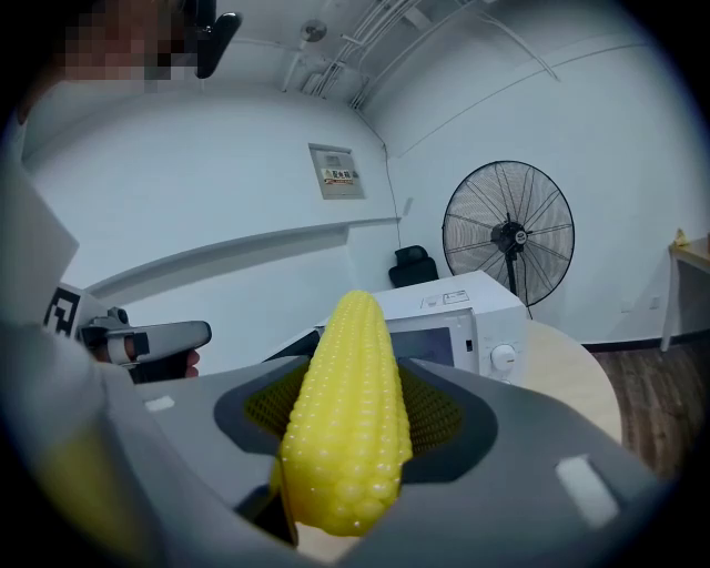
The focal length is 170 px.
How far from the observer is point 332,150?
1.316 m

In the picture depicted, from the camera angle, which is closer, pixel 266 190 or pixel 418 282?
pixel 266 190

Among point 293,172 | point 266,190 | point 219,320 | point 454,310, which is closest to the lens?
point 454,310

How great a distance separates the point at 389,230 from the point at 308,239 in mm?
788

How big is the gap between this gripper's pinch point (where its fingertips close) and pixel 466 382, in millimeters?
74

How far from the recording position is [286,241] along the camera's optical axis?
115.7 cm

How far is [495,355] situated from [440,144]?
169.6cm

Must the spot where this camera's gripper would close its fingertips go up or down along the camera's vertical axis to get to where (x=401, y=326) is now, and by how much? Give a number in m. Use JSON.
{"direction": "down", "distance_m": 0.039}

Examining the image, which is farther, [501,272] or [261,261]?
[261,261]

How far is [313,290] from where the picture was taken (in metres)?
1.236

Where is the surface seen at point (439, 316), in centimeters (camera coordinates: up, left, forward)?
(-6.6, -14.5, 26.6)

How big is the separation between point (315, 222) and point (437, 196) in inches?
43.74

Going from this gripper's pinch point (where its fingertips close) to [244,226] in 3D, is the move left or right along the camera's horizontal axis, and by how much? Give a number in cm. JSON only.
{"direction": "left", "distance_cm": 66.7}

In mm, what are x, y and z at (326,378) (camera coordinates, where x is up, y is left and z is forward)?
(-50, 14, 76)

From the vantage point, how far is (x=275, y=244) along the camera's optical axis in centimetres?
111.2

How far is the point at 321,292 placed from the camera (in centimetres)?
126.6

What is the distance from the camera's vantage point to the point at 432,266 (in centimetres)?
152.3

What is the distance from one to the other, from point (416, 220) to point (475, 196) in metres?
0.914

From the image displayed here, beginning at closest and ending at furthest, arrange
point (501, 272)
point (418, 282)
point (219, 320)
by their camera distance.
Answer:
1. point (501, 272)
2. point (219, 320)
3. point (418, 282)

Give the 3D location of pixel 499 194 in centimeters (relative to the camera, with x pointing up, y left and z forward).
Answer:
(41.8, -72.0, 62.9)

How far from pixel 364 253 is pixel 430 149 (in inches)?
45.94

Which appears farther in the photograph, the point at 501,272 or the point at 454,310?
the point at 501,272

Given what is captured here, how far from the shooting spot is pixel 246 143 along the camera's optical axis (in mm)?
882

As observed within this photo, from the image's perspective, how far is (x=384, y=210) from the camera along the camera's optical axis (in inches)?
59.93

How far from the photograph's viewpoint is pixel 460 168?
3.624ft

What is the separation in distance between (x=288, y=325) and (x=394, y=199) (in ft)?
5.062

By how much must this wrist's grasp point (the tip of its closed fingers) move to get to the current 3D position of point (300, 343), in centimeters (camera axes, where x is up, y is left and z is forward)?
(-9.2, 11.6, 24.1)
